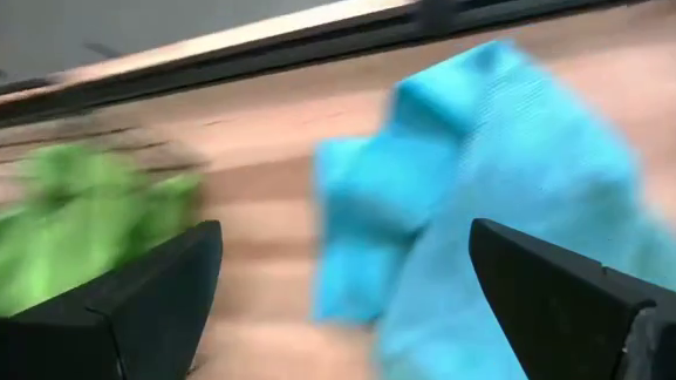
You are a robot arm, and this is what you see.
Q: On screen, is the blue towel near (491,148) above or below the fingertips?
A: Above.
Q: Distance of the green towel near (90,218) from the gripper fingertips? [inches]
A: 8.1in.
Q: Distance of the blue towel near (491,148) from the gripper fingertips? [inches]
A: 4.4in.
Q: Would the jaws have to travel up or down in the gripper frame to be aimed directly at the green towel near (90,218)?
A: Down.
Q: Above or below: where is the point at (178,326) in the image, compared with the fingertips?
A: Below.
